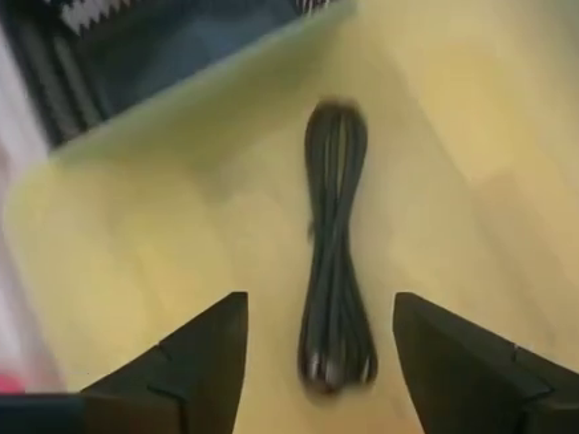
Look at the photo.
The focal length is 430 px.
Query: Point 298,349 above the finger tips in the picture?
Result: No.
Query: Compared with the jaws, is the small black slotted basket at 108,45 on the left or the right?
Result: Left.
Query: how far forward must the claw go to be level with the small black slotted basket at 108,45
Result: 19.0 cm.
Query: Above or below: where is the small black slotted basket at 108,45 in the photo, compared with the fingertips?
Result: Above.
